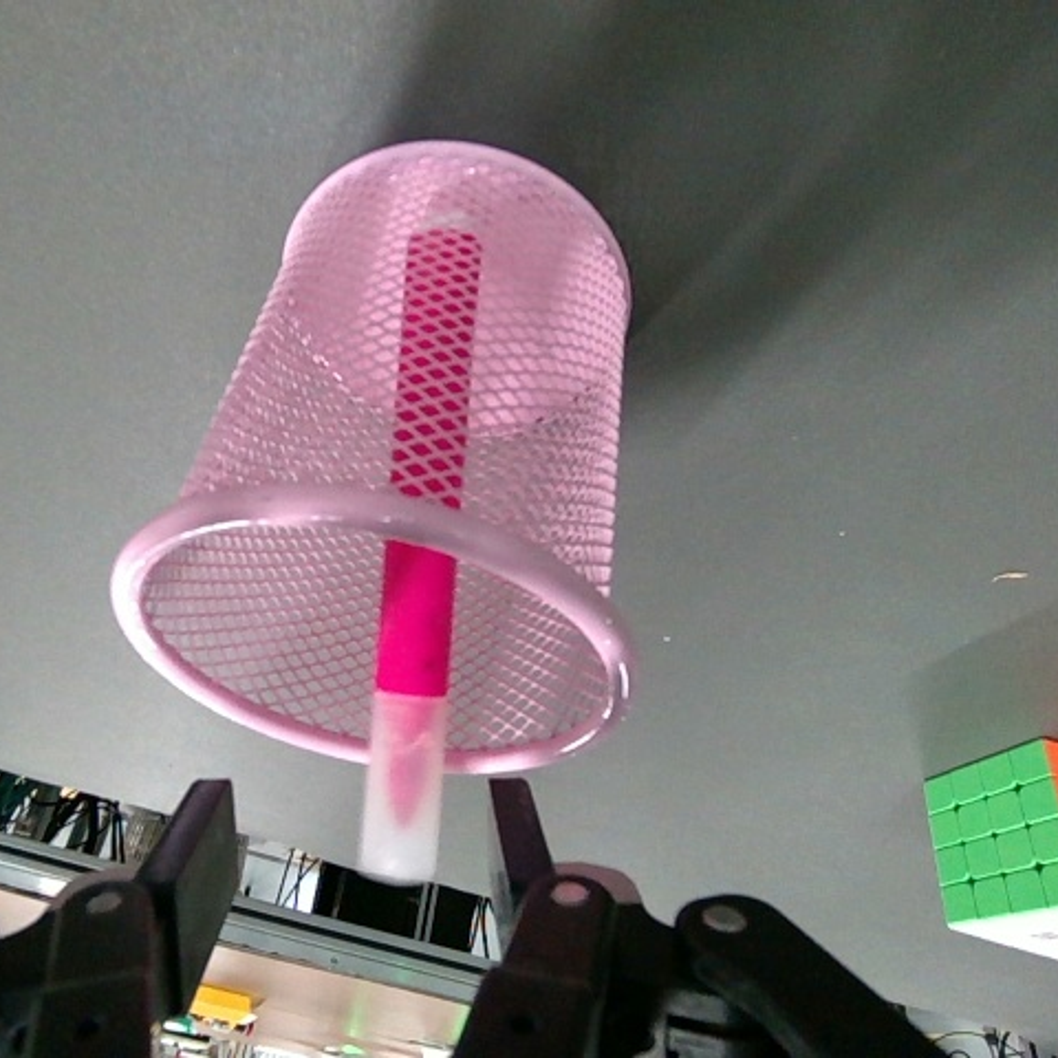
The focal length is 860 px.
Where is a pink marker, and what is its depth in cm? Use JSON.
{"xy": [395, 838], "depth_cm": 15.5}
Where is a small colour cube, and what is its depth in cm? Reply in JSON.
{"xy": [1017, 816], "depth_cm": 31.4}
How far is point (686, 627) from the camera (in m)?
0.295
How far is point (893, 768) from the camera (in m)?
0.353
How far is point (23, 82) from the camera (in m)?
0.175
